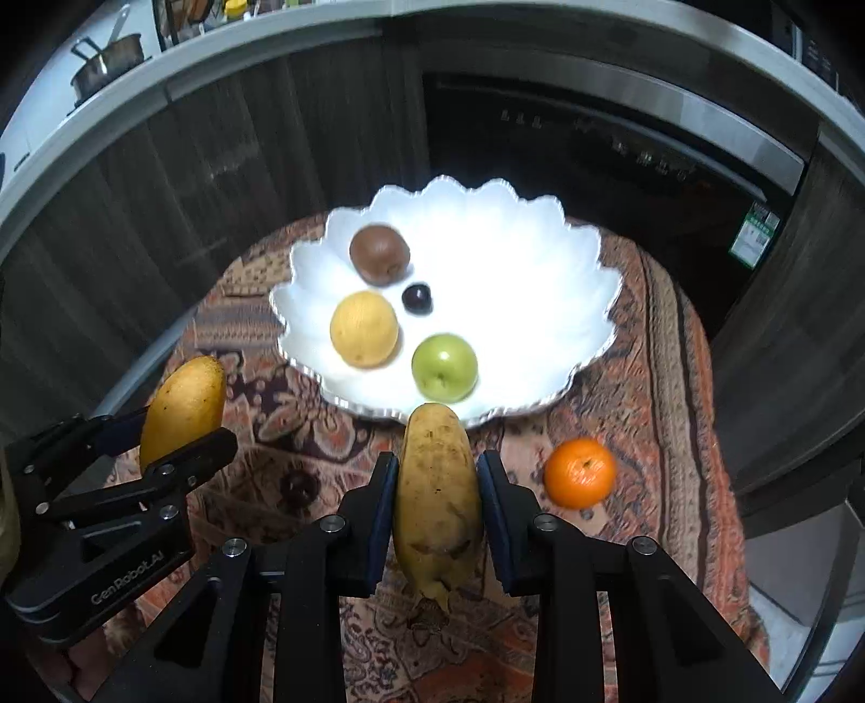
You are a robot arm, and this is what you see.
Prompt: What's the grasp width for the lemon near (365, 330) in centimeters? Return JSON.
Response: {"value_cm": 5.1}

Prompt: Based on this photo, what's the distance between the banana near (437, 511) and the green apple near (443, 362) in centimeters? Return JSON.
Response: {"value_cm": 13.8}

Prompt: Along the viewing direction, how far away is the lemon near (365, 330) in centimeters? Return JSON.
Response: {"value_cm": 23.8}

